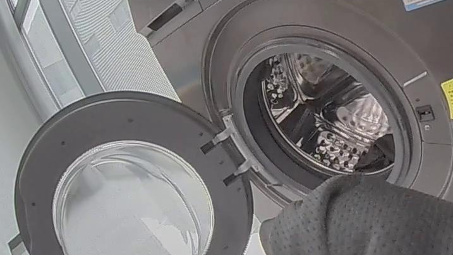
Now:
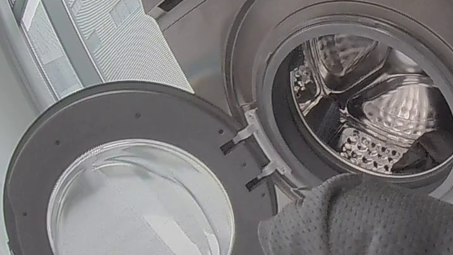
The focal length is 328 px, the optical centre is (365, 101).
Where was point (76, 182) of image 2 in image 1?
[77, 180]
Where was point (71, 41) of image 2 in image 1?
[71, 47]
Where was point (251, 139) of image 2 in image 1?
[228, 141]
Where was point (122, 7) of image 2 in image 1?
[120, 11]
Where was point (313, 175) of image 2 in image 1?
[283, 173]
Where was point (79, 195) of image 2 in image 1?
[80, 195]
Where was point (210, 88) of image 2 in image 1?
[193, 97]
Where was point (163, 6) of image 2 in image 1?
[152, 26]
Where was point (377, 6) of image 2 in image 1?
[320, 30]
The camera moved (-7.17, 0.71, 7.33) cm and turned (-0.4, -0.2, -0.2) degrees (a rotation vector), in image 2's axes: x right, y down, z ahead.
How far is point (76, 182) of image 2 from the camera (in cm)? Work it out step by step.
Same point in image 1: (77, 180)
Lens distortion: too large to triangulate
Depth by eye ≈ 37.1 cm
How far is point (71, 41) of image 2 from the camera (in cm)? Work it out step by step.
Same point in image 1: (71, 47)
Lens distortion: too large to triangulate
Depth by eye ≈ 196.3 cm
